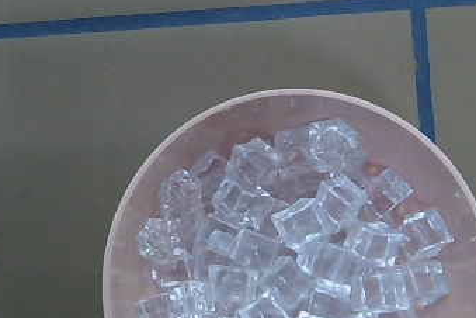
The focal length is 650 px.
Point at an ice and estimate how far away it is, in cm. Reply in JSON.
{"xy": [302, 224], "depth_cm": 37.6}
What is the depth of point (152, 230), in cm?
38.2
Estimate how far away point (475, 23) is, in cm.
43.3
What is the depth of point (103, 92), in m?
0.434
